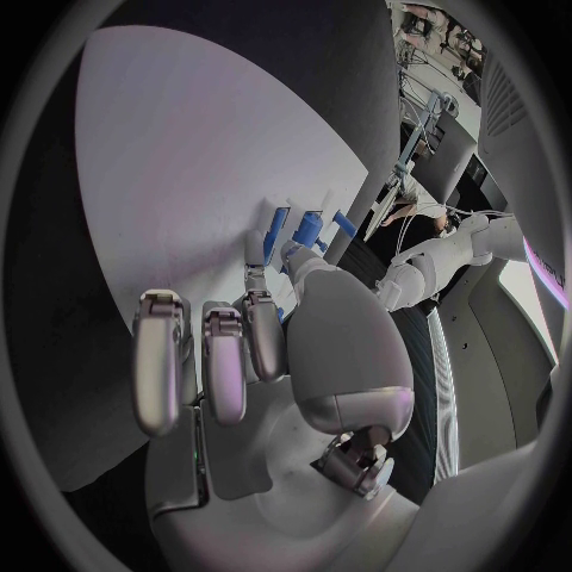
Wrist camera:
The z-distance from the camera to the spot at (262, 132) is 7.7 cm.
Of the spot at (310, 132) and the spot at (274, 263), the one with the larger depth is the spot at (274, 263).
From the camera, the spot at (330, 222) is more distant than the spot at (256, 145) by 16.4 cm.
